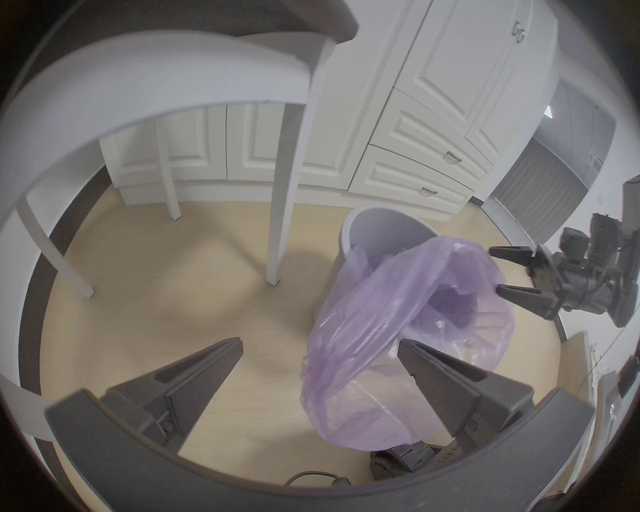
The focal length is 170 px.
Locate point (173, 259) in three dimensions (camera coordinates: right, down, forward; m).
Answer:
(-0.361, 0.005, 0.348)

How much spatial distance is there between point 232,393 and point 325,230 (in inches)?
19.34

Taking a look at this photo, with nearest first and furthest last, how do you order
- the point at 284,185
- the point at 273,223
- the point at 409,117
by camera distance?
the point at 284,185 < the point at 273,223 < the point at 409,117

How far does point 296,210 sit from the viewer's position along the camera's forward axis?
0.584m

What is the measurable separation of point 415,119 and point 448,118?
0.152 metres

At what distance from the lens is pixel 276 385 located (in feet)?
0.867

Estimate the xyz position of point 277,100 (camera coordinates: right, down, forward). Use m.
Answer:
(-0.029, -0.109, 0.093)

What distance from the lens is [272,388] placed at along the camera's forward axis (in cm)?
25.9

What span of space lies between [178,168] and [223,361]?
1.805 ft

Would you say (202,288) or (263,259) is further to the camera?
(263,259)

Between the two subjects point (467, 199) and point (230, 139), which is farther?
point (467, 199)

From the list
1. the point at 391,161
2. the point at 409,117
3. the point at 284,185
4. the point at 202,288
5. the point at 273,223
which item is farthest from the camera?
the point at 391,161

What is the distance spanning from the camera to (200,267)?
0.357m

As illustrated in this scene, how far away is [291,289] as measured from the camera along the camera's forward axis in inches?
15.51

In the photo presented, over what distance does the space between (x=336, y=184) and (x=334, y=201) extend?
0.251 ft

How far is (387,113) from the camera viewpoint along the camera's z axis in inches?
15.20

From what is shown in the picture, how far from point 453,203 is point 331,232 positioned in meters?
0.762

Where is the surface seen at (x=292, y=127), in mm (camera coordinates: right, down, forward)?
(-29, -133, 151)

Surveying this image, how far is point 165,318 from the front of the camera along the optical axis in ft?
0.873

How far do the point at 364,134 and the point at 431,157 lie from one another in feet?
1.011

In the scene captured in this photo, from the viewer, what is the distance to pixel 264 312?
34.4 cm

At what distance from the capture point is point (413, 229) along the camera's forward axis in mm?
293

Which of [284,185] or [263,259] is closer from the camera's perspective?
[284,185]
